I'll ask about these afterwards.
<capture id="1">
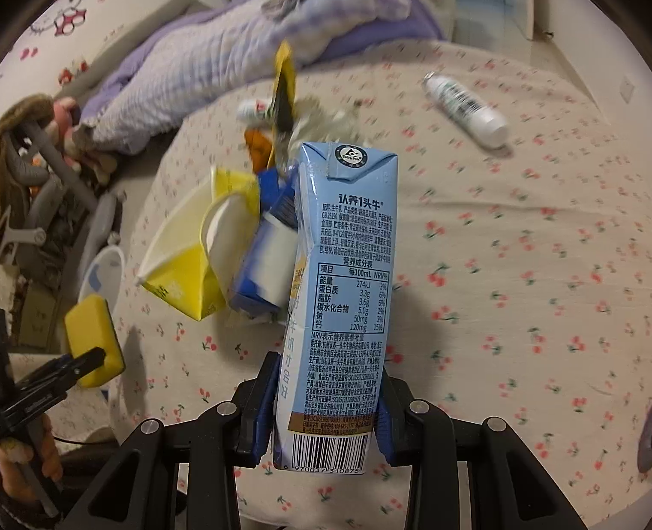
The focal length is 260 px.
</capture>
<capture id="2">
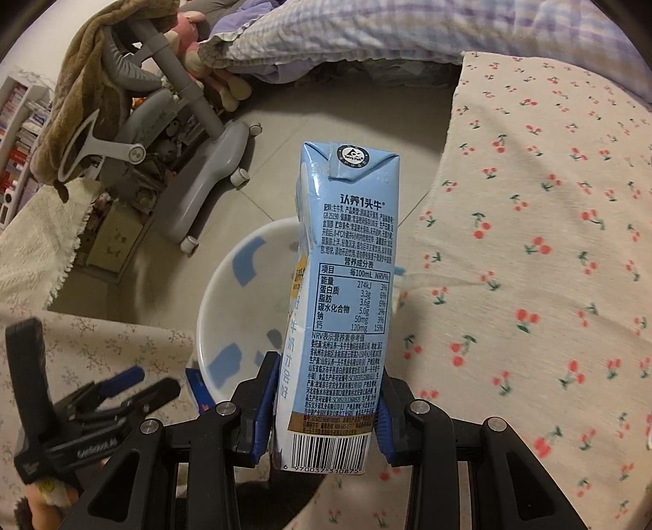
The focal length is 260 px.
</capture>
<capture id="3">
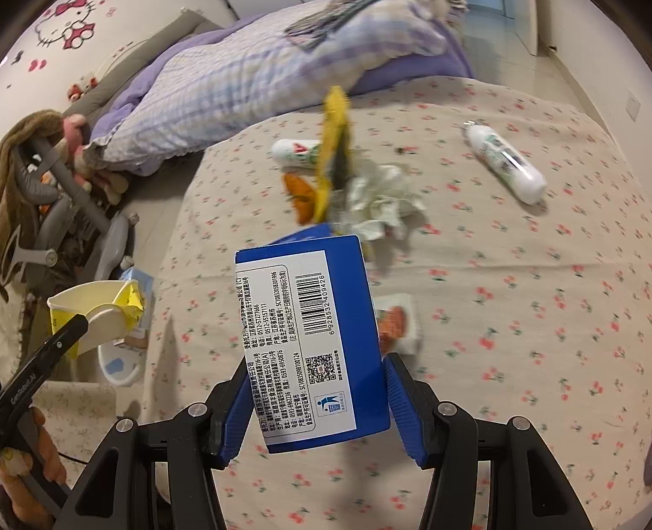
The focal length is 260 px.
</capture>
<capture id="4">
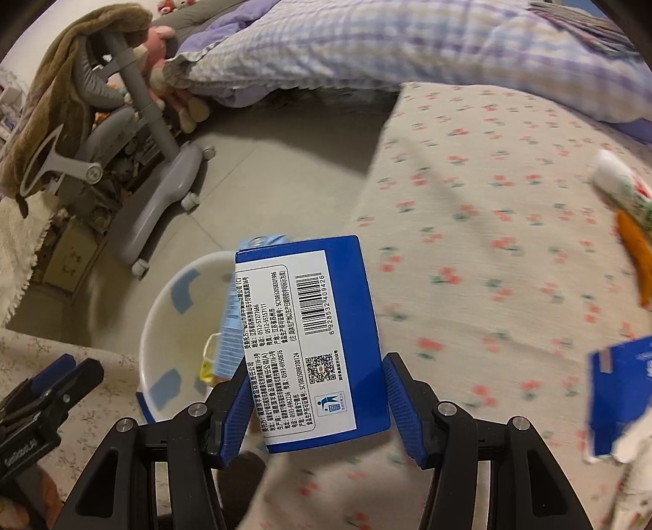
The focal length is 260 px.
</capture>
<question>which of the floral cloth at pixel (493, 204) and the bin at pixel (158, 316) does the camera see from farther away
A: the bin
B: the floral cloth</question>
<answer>A: the bin</answer>
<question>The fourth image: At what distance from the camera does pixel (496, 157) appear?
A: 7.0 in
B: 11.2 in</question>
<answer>A: 7.0 in</answer>
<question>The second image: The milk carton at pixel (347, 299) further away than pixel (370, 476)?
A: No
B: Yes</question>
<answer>A: No</answer>
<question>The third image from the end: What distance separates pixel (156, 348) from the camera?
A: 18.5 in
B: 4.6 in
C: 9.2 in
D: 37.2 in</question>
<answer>A: 18.5 in</answer>
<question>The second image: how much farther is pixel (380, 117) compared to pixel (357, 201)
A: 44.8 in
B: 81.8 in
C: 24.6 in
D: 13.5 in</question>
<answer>C: 24.6 in</answer>
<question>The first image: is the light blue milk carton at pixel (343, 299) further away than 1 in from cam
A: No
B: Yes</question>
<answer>B: Yes</answer>
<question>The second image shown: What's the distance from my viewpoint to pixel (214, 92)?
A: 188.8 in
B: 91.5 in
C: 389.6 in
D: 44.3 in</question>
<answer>D: 44.3 in</answer>
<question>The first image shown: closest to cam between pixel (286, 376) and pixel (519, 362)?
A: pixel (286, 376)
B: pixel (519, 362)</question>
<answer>A: pixel (286, 376)</answer>
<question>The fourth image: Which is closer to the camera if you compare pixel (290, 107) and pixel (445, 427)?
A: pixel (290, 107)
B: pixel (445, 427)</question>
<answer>B: pixel (445, 427)</answer>
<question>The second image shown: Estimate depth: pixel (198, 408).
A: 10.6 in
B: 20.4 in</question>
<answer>B: 20.4 in</answer>
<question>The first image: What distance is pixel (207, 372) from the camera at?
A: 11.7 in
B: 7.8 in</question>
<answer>B: 7.8 in</answer>
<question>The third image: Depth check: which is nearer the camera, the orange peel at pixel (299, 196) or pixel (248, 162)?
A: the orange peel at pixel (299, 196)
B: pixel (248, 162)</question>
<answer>A: the orange peel at pixel (299, 196)</answer>
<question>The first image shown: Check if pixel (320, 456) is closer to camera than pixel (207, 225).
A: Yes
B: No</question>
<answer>A: Yes</answer>
